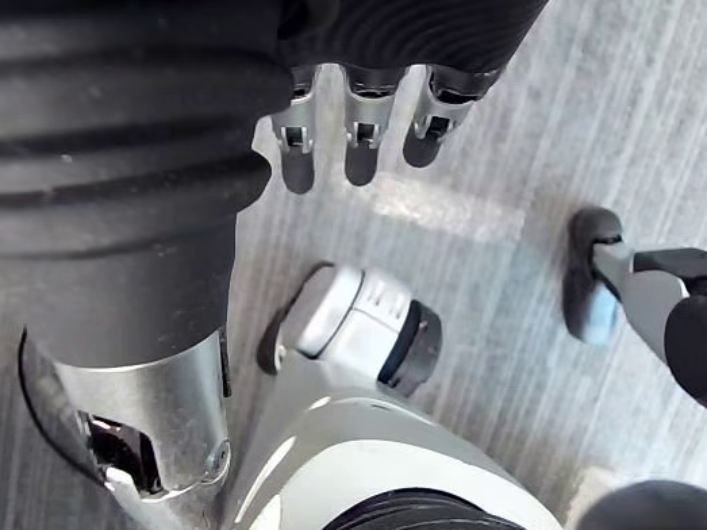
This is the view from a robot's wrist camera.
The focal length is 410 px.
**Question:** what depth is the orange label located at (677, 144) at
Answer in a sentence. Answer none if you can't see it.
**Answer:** none

**Question:** Depth to pixel (245, 264), please. Answer in a sentence.
**Answer:** Pixel (245, 264) has a depth from the camera of 56.6 centimetres.

**Question:** What's the z-distance of pixel (139, 138) from the camera? Answer in a sentence.
**Answer:** The range from the camera to pixel (139, 138) is 4.1 centimetres.

